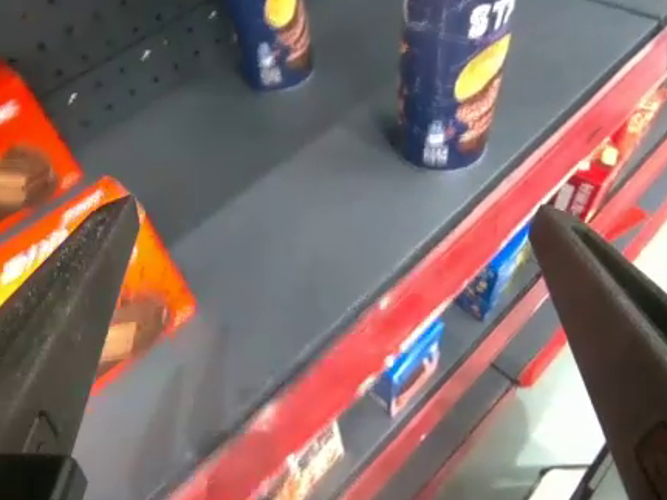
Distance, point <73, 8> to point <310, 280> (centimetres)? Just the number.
27.7
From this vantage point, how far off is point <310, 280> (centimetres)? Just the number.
33.6
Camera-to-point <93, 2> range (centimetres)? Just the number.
38.1
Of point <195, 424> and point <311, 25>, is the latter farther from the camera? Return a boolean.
true
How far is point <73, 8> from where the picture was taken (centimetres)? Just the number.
37.2
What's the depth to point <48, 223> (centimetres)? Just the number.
24.2
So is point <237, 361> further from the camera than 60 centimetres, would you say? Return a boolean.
false
